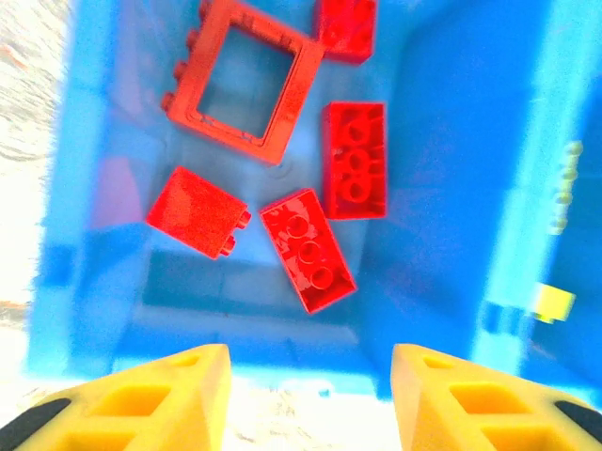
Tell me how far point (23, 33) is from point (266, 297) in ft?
0.611

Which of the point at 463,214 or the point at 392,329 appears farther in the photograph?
the point at 392,329

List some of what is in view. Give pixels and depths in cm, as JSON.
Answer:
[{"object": "studded brick", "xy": [308, 248], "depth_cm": 20.6}]

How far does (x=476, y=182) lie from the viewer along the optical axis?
0.473 feet

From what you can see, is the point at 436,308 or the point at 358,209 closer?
the point at 436,308

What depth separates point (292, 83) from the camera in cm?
18.1

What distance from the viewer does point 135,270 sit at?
185mm

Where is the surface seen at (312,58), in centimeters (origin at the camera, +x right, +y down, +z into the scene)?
(0.4, -8.3, 18.2)

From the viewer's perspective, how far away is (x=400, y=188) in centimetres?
20.0

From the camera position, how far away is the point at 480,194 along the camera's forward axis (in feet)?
0.463

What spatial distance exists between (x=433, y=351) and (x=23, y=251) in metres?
0.209

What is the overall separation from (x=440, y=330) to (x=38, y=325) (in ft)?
0.453

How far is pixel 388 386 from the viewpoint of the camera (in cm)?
18.2

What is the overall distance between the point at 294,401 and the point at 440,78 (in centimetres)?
21.0

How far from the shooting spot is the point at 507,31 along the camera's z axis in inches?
5.52

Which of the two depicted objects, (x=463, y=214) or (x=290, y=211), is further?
(x=290, y=211)

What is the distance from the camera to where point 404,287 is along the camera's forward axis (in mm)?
179

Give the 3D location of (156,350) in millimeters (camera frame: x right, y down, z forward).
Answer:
(-68, 57, 168)
